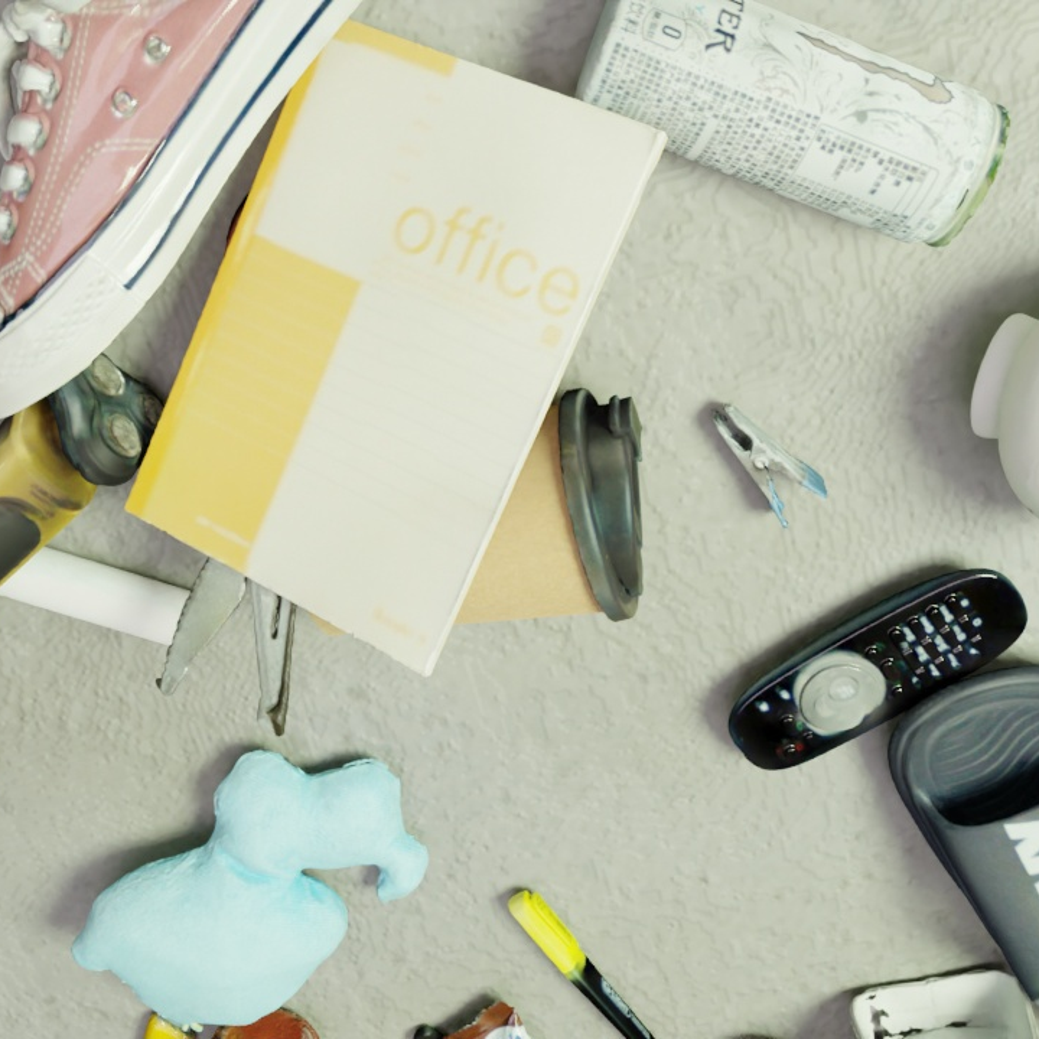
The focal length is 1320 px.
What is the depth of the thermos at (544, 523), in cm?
53.0
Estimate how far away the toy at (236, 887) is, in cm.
62.1
